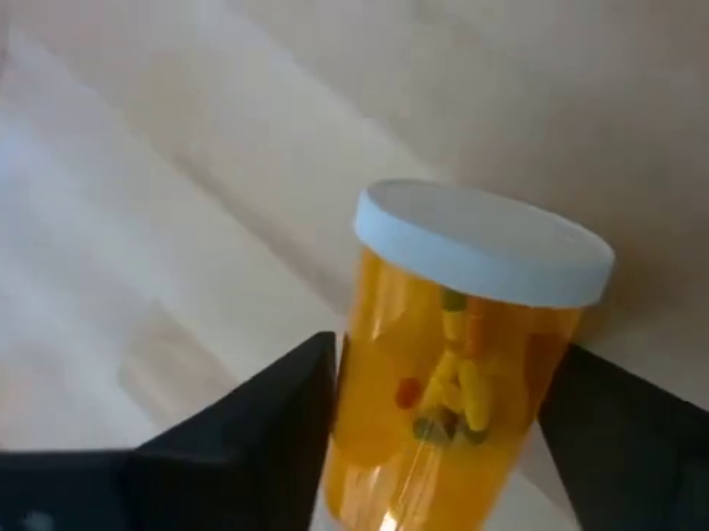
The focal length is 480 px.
**Question:** How far from the camera would you say the point at x=618, y=317 is?
**Answer:** 9.8 cm

**Question:** Is distance camera to the point at x=285, y=75 smaller than 27 cm?
**Answer:** yes

**Question:** Camera distance of the point at x=452, y=301?
**Answer:** 7.1 cm

**Question:** If I'm looking through this camera, how far away is the orange bottle near x=449, y=369?
**Answer:** 7.4 cm

